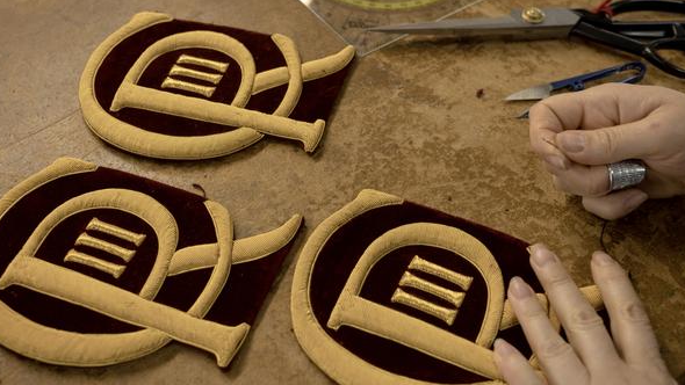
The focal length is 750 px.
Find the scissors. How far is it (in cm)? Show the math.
Position in the image: (579, 82)
Edge pixels: (505, 100), (644, 66)
Span in the image = √((644 − 505)² + (100 − 66)²) = 143 px
Physical span ≈ 10.8 cm
Depth = focal length × physical span / span in the image = 750 × 10.8 / 143 = 56.6 cm
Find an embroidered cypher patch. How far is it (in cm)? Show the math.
Position in the image: (206, 89)
Edge pixels: (80, 87), (338, 89)
Span in the image = √((338 − 80)² + (89 − 87)²) = 258 px
Physical span ≈ 19.3 cm
Depth = focal length × physical span / span in the image = 750 × 19.3 / 258 = 56.1 cm
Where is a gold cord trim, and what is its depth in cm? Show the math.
Position in the image: (440, 273)
Edge pixels: (410, 261), (469, 283)
Span in the image = √((469 − 410)² + (283 − 261)²) = 63 px
Physical span ≈ 4.1 cm
Depth = focal length × physical span / span in the image = 750 × 4.1 / 63 = 48.8 cm
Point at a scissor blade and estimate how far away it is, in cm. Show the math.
Position in the image: (494, 27)
Edge pixels: (366, 29), (579, 17)
Span in the image = √((579 − 366)² + (29 − 17)²) = 213 px
Physical span ≈ 16.9 cm
Depth = focal length × physical span / span in the image = 750 × 16.9 / 213 = 59.5 cm
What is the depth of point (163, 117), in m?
0.546
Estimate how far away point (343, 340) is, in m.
0.464
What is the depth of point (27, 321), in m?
0.462
